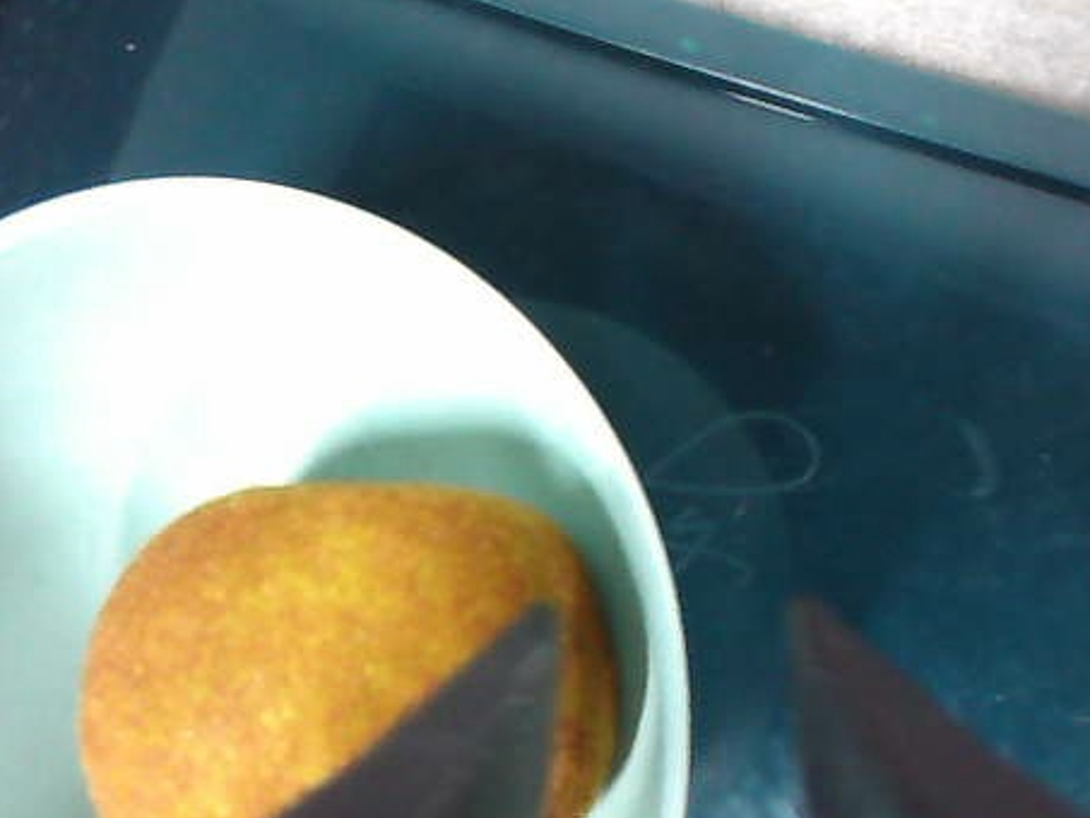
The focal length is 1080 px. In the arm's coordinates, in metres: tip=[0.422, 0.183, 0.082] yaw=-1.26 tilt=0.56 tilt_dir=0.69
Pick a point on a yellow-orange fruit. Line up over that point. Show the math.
Yellow-orange fruit: pixel (311, 670)
Where the gripper would land: (677, 637)
Error right in the picture ~ -0.043 m
Error up in the picture ~ -0.004 m
Picture right, in the arm's axes = (cos(yaw), sin(yaw)) = (cos(-1.26), sin(-1.26)) = (0.306, -0.952)
Picture up, in the arm's axes = (-sin(yaw), cos(yaw)) = (0.952, 0.306)
Move = error right * picture right + error up * picture up = -0.043 * (0.306, -0.952) + (-0.004) * (0.952, 0.306) = (-0.017, 0.040) m
New position = tip + move = (0.422, 0.183) + (-0.017, 0.040) = (0.405, 0.223) m
Distance to move = sqrt((-0.017)**2 + 0.040**2) = 0.043 m
Lined up before the move (within 0.02 m)? 0.043 >= 0.02, so no
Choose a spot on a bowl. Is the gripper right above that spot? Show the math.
Bowl: pixel (25, 427)
Where the gripper would land: (677, 637)
Error right in the picture ~ -0.097 m
Error up in the picture ~ 0.026 m
Picture right, in the arm's axes = (cos(yaw), sin(yaw)) = (cos(-1.26), sin(-1.26)) = (0.306, -0.952)
Picture up, in the arm's axes = (-sin(yaw), cos(yaw)) = (0.952, 0.306)
Move = error right * picture right + error up * picture up = -0.097 * (0.306, -0.952) + 0.026 * (0.952, 0.306) = (-0.005, 0.100) m
New position = tip + move = (0.422, 0.183) + (-0.005, 0.100) = (0.417, 0.283) m
Distance to move = sqrt((-0.005)**2 + 0.100**2) = 0.100 m
Lined up (within 0.02 m)? 0.100 >= 0.02, so no
